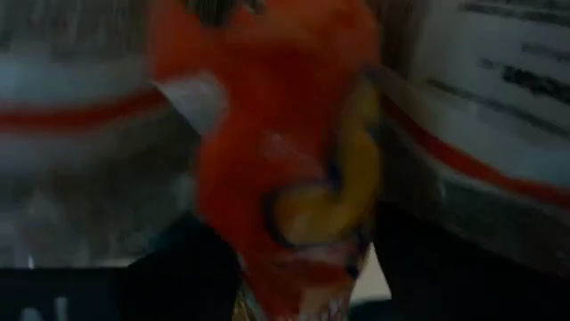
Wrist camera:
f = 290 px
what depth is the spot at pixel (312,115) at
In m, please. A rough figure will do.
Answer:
roughly 0.09 meters
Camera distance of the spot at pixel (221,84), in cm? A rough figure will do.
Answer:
roughly 8 centimeters
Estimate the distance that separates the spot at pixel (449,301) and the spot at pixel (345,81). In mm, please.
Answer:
roughly 63 millimeters
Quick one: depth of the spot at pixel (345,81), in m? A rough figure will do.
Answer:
roughly 0.09 meters
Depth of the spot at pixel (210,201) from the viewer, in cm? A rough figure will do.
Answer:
roughly 8 centimeters
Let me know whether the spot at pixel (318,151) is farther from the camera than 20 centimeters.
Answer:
no
